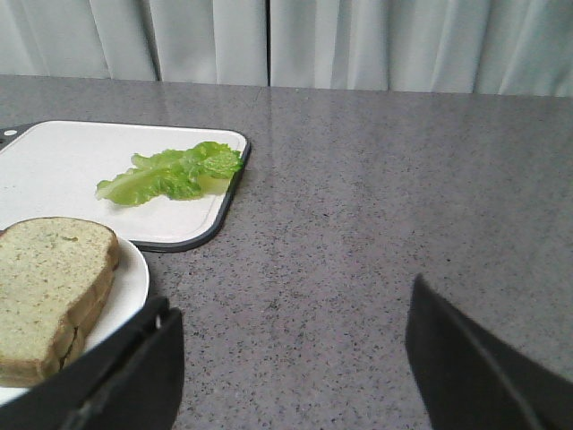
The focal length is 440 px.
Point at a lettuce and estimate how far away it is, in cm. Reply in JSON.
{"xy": [182, 175], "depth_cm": 47.9}
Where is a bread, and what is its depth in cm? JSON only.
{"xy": [58, 262], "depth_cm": 34.6}
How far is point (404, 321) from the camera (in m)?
0.35
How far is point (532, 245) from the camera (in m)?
0.42
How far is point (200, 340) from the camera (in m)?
0.33
